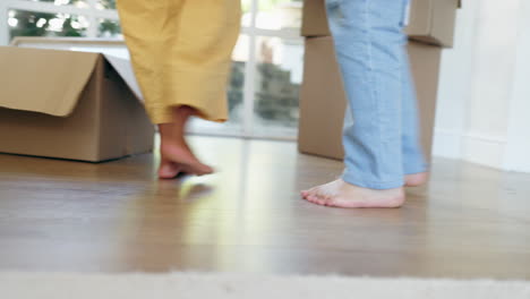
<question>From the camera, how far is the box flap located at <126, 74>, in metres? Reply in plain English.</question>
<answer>It's 2.00 metres away.</answer>
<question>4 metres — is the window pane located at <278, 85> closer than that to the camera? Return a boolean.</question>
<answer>True</answer>
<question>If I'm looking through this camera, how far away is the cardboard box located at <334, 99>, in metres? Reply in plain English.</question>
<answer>Depth: 2.35 metres.</answer>
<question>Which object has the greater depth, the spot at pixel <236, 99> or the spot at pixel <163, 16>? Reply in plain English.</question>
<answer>The spot at pixel <236, 99>, it's more distant.</answer>
